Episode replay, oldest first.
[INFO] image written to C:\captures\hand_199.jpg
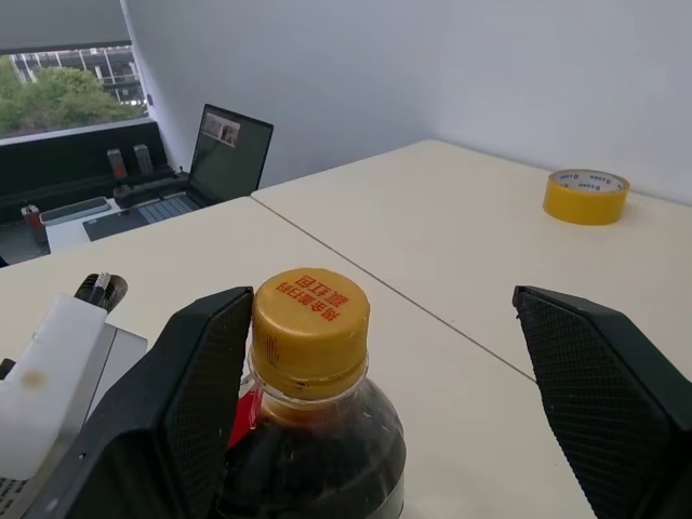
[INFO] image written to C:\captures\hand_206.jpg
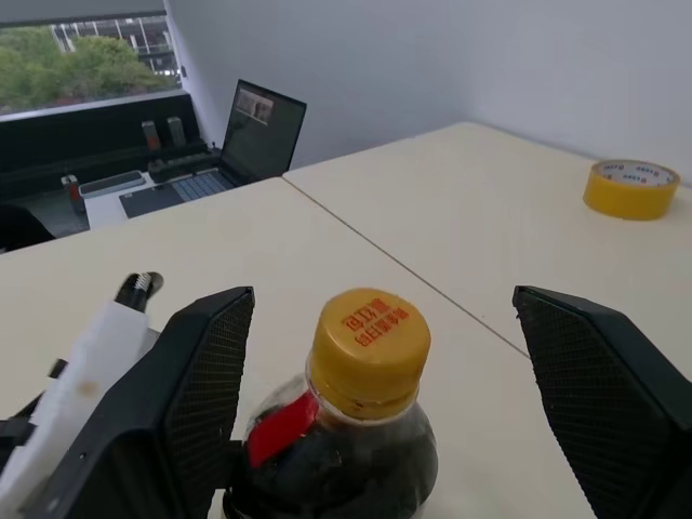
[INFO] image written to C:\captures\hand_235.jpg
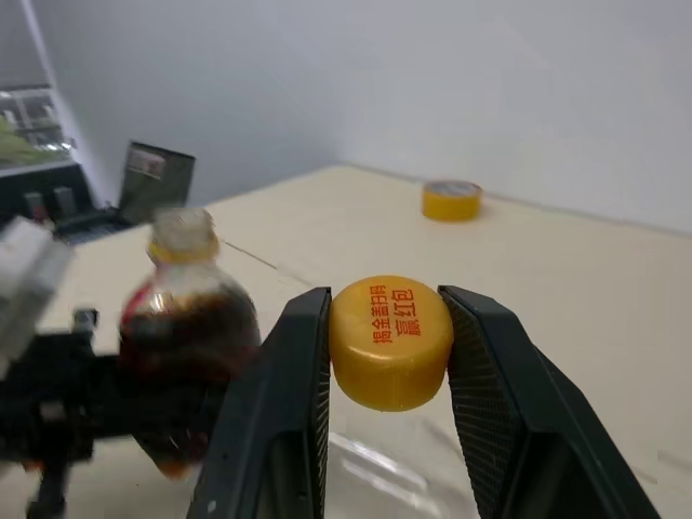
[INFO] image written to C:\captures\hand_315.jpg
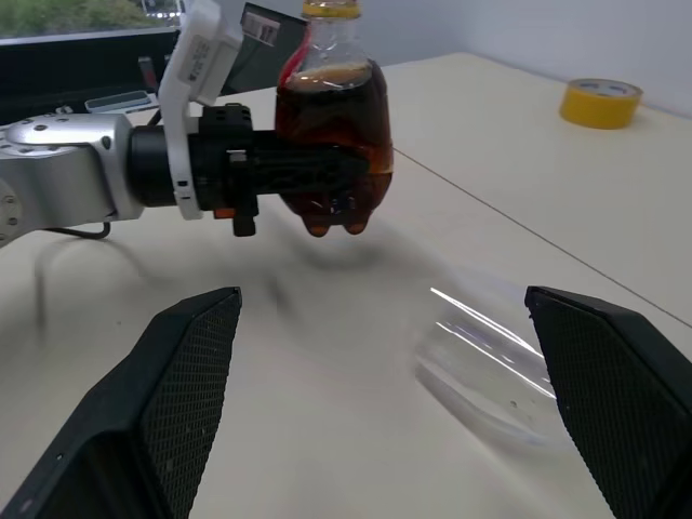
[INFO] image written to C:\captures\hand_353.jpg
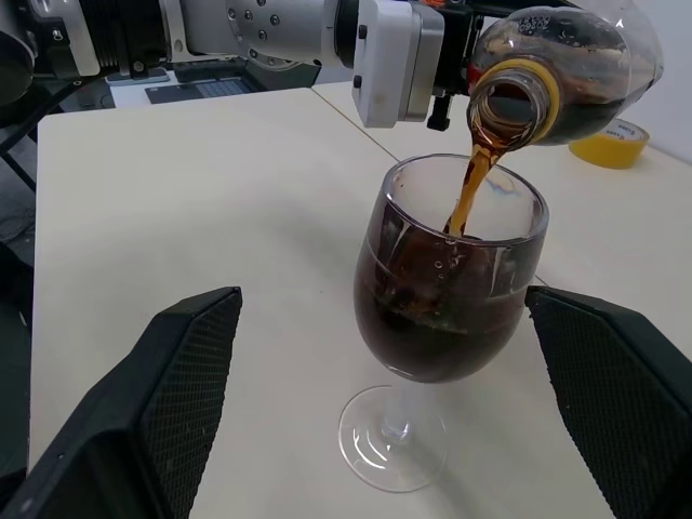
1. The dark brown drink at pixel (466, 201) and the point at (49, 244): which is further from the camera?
The point at (49, 244) is the more distant one.
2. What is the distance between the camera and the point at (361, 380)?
I'd say 28.9 cm.
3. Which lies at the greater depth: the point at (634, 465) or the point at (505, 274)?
I'd go with the point at (505, 274).
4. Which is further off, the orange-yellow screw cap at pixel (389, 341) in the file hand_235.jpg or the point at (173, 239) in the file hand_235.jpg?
The farther one is the point at (173, 239) in the file hand_235.jpg.
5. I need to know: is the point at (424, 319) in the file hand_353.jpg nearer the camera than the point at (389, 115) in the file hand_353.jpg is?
Yes.
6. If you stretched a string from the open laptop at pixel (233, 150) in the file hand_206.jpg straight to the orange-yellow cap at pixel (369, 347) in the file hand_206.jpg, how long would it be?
Roughly 93.8 cm.
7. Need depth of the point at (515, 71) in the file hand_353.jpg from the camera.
I'd say 14.0 cm.
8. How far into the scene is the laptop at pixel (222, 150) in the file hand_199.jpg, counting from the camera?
I'd estimate 91.4 cm.
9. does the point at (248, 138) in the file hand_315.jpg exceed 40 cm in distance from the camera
No.
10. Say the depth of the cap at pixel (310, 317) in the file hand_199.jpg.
Estimated at 9.6 cm.
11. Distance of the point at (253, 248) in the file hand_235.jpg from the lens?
Roughly 57.8 cm.
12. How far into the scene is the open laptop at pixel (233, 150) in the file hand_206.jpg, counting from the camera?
The camera is 96.0 cm from the open laptop at pixel (233, 150) in the file hand_206.jpg.
